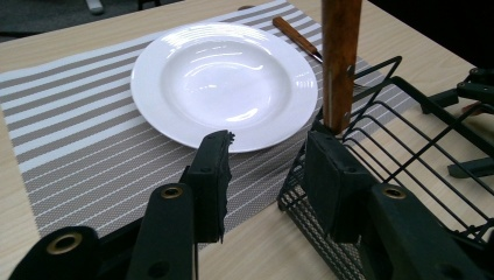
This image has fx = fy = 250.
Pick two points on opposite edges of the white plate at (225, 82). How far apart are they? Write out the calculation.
Actual span ≈ 20.6 cm
Opposite edges: (133, 69), (316, 104)
Apparent span = √((316 − 133)² + (104 − 69)²) = 186 px
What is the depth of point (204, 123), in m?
0.278
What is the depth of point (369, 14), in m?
0.473
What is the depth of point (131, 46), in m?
0.355
